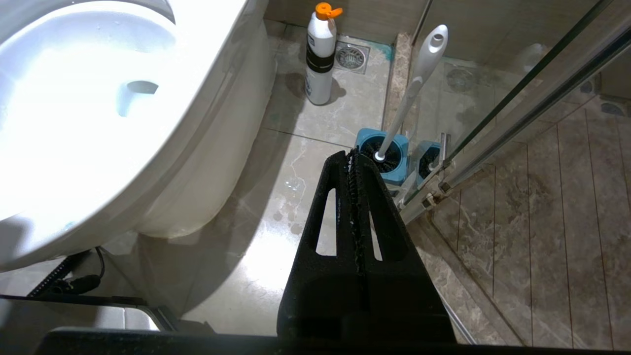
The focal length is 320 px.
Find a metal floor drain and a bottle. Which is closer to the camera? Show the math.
Metal floor drain: pixel (351, 53), depth ~ 93.0 cm
Bottle: pixel (321, 30), depth ~ 64.6 cm
Depths: 64.6 < 93.0
Closer to the camera: bottle
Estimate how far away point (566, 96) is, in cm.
23.2
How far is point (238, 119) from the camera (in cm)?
67.5
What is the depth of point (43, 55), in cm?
48.4
